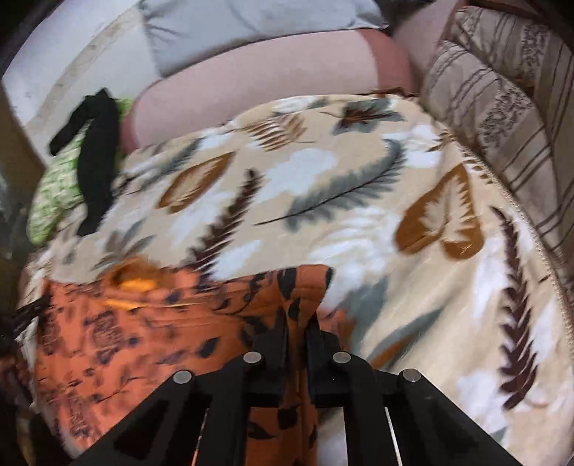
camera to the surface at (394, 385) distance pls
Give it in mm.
57
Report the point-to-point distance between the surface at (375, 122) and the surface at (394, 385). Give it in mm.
415
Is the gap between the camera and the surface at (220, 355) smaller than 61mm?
nope
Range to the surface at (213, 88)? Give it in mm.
437
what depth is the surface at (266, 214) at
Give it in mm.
281
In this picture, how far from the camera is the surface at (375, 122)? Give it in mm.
360
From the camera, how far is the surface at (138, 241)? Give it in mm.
321
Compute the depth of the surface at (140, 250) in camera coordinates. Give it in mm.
307
